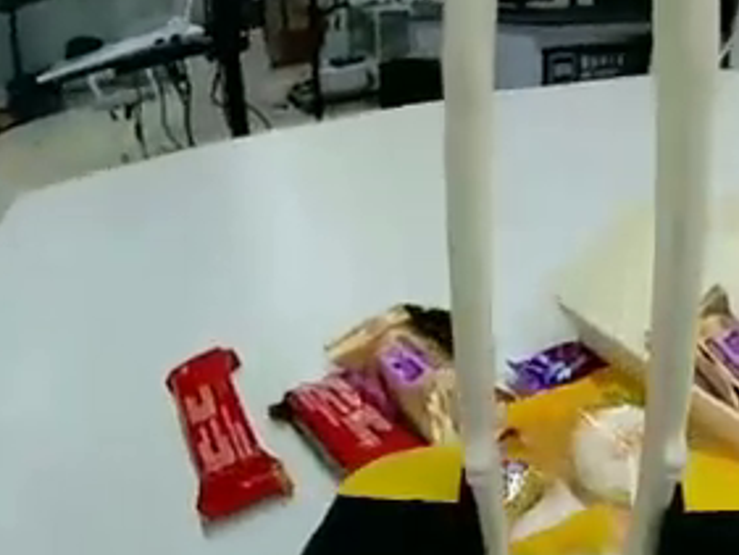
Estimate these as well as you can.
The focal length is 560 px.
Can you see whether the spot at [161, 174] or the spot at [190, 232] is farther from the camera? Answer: The spot at [161, 174]
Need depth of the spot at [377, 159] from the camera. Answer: 0.514 m
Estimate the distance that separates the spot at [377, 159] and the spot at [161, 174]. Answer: 0.239 m
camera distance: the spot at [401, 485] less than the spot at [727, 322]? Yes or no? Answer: Yes
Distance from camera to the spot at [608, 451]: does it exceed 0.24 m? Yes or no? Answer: No
